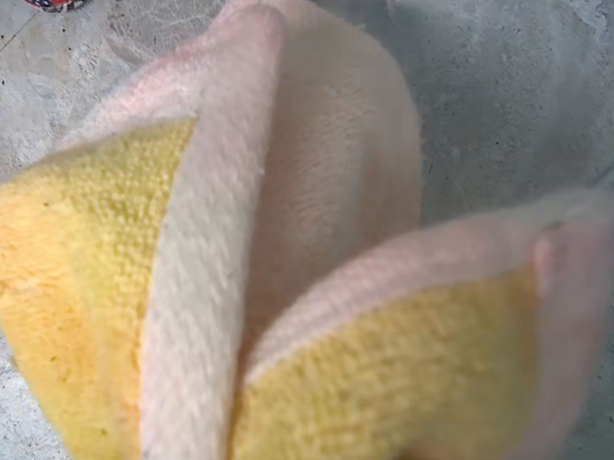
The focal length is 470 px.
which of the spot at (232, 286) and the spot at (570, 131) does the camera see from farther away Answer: The spot at (570, 131)
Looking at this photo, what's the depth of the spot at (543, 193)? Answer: 22.0 cm
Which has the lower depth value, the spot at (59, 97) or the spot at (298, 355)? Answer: The spot at (298, 355)
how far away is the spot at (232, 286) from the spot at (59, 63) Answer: 21.7 cm
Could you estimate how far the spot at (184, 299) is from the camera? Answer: 6.4 cm
